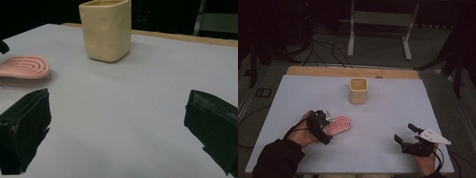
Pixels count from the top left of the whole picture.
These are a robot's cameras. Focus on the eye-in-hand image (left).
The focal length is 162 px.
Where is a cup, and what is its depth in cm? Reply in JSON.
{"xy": [106, 29], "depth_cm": 29.1}
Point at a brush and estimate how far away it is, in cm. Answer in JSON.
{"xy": [19, 70], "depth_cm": 29.0}
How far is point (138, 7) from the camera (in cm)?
175.0
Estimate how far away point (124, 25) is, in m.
0.311
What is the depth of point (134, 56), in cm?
35.0
